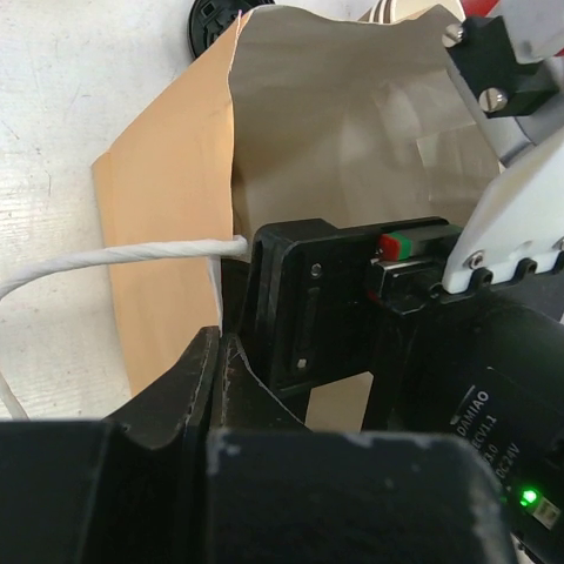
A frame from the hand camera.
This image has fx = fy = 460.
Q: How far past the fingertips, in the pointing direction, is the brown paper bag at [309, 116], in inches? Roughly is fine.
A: 6
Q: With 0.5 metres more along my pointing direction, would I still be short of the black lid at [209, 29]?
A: No
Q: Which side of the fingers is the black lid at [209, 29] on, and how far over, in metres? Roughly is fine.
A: 0.02 to the left
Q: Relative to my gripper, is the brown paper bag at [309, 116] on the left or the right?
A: right
